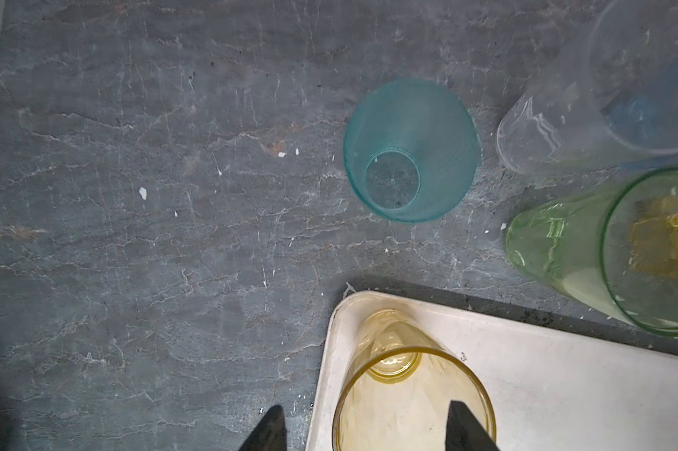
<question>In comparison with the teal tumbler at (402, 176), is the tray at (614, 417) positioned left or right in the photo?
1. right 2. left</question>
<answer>1.</answer>
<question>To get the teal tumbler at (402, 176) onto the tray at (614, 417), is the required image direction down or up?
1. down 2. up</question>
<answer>1.</answer>
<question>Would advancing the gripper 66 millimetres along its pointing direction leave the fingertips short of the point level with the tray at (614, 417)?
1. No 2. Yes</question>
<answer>2.</answer>
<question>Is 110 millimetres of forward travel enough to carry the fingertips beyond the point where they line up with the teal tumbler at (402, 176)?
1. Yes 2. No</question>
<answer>2.</answer>
